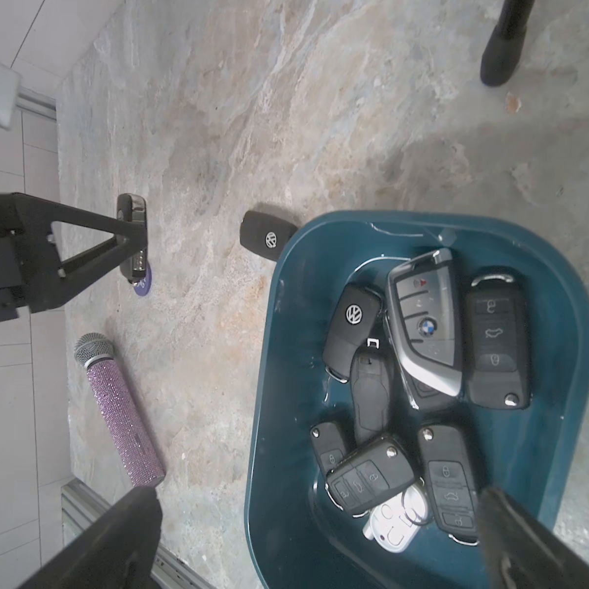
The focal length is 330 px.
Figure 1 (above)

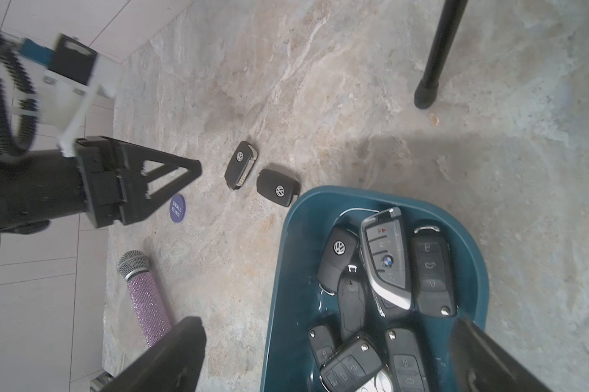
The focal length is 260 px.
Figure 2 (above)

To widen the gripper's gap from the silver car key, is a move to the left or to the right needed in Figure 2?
left
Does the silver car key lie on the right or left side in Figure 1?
right
